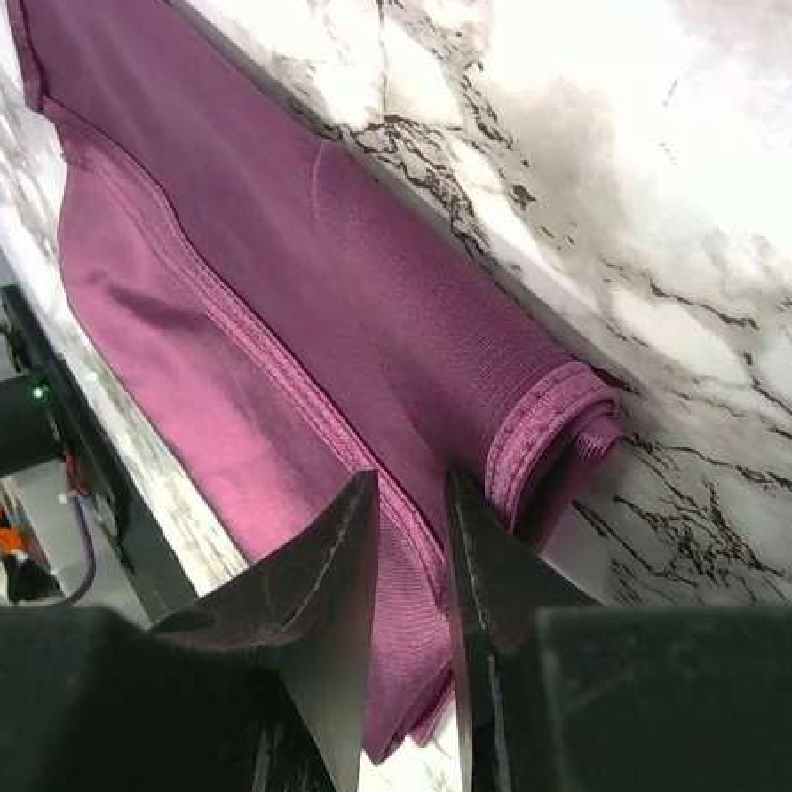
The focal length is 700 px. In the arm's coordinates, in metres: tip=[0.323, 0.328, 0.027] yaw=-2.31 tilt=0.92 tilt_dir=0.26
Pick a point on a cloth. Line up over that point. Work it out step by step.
Cloth: pixel (290, 325)
Going straight down, the gripper lands at: (435, 476)
Error right in the picture: about -0.055 m
Error up in the picture: about 0.022 m
Picture right, in the arm's axes = (cos(yaw), sin(yaw)) = (cos(-2.31), sin(-2.31)) = (-0.674, -0.739)
Picture up, in the arm's axes = (-sin(yaw), cos(yaw)) = (0.739, -0.674)
Move = error right * picture right + error up * picture up = -0.055 * (-0.674, -0.739) + 0.022 * (0.739, -0.674) = (0.053, 0.026) m
New position = tip + move = (0.323, 0.328) + (0.053, 0.026) = (0.376, 0.354) m
Distance to move = sqrt(0.053^2 + 0.026^2) = 0.059 m
Lined up before the move (within 0.02 m)? 0.059 >= 0.02, so no
